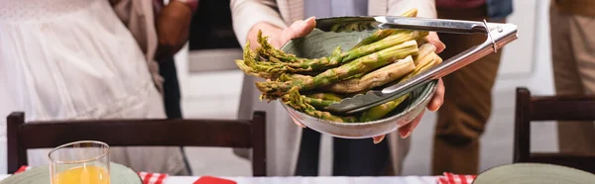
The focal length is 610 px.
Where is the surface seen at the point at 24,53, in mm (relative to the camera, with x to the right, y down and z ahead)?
(-769, -107, 1703)

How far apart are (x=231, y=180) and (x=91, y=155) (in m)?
0.26

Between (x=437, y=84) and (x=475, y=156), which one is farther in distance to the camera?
(x=475, y=156)

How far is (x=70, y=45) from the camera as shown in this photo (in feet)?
5.70

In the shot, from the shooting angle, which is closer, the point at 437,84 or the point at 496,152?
the point at 437,84

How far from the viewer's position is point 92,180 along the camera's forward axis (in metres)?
0.96

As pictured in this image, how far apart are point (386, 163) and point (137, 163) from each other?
811mm

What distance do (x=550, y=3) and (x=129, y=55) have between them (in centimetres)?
129

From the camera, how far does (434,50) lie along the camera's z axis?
951 millimetres

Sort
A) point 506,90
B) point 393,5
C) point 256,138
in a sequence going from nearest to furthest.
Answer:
1. point 256,138
2. point 393,5
3. point 506,90

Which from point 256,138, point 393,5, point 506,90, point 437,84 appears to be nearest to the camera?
point 437,84

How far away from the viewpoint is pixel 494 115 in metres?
1.97

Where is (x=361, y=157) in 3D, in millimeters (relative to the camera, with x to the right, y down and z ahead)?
(212, 219, 2010)

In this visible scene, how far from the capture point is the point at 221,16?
5.88 ft

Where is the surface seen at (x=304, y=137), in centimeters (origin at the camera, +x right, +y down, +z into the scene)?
(2, 15, 196)

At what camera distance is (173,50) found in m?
1.85

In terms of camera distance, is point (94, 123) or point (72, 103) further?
point (72, 103)

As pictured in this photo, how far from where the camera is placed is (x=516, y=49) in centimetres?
188

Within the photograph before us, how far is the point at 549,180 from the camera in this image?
1072 mm

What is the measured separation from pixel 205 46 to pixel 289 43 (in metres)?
0.90

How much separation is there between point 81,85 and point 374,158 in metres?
0.95

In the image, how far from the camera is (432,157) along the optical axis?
203 cm

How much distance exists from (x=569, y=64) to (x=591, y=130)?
0.26 m
